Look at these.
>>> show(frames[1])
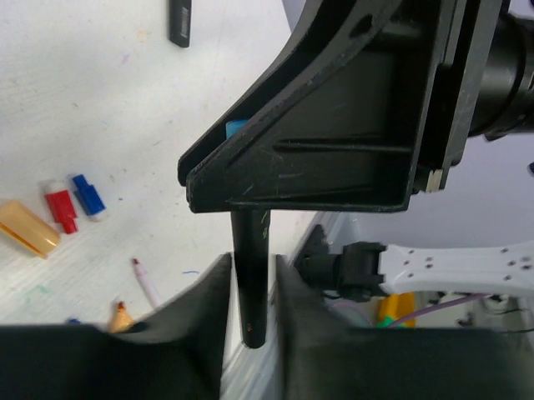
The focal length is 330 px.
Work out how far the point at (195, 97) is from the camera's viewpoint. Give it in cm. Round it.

38 cm

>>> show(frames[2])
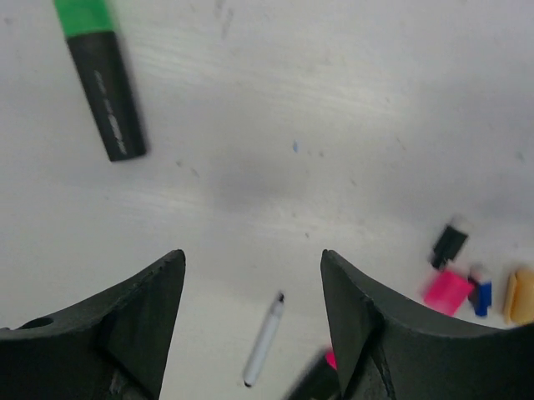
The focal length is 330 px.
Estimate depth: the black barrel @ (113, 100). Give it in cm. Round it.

19 cm

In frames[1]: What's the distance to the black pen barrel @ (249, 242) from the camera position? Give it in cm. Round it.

12 cm

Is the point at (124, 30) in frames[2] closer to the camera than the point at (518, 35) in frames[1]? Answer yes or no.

no

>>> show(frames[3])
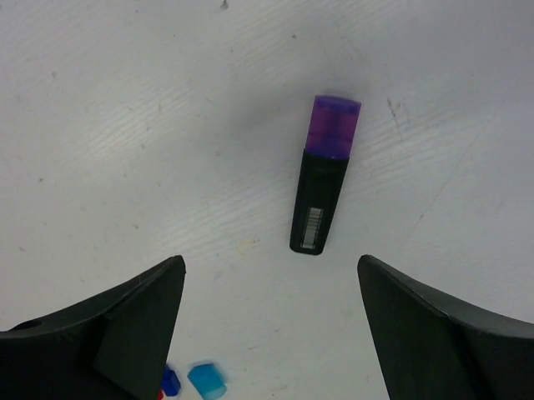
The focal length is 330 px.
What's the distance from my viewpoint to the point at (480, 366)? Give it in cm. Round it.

6 cm

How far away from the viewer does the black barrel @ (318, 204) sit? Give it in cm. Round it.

21 cm

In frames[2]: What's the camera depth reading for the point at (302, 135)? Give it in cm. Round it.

22 cm

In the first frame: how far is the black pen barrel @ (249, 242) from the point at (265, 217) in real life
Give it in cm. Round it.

1 cm

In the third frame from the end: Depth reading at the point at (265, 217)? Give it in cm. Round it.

12 cm

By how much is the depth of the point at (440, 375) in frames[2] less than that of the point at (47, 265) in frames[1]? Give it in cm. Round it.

19 cm

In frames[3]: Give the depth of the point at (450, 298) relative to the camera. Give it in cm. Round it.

9 cm

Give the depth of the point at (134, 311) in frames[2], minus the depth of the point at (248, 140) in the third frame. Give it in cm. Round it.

-11 cm

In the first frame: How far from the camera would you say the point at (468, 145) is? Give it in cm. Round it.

63 cm

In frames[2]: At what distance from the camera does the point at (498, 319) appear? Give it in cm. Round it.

26 cm

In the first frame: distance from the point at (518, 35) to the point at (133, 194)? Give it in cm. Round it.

30 cm

